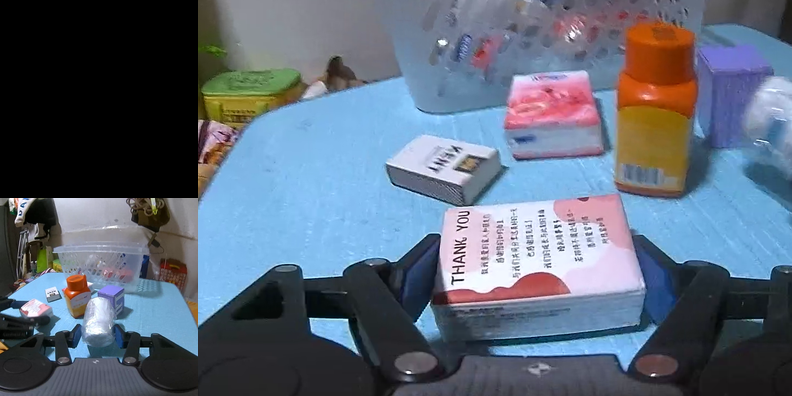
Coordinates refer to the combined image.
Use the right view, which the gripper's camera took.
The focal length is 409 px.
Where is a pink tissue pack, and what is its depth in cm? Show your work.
Location: (555, 114)
Edges: (504, 119), (599, 112)
Apparent span = sqrt((599 - 504)**2 + (119 - 112)**2) = 95 px
Real span ~ 5.3 cm
Depth = focal length * real span / apparent span = 409 * 5.3 / 95 = 22.8 cm
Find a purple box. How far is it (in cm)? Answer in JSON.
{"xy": [730, 93], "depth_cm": 20.3}
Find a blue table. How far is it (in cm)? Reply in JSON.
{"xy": [317, 200], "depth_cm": 22.2}
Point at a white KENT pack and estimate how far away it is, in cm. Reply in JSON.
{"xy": [443, 169], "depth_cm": 21.1}
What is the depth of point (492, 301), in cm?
11.7
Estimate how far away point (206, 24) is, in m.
0.809
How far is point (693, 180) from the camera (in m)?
0.207
